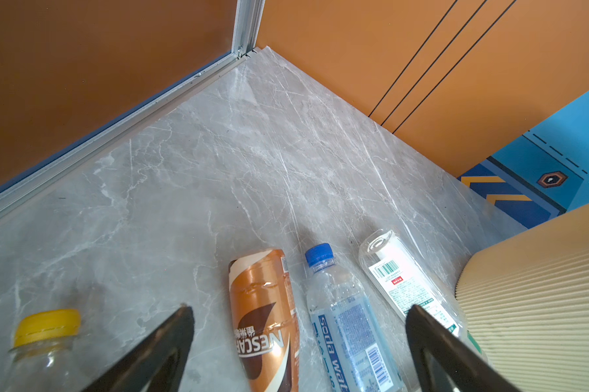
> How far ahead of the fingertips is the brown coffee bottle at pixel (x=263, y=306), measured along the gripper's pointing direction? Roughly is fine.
Approximately 7 centimetres.
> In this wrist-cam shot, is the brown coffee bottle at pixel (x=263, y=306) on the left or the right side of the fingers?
Going by the photo, left.
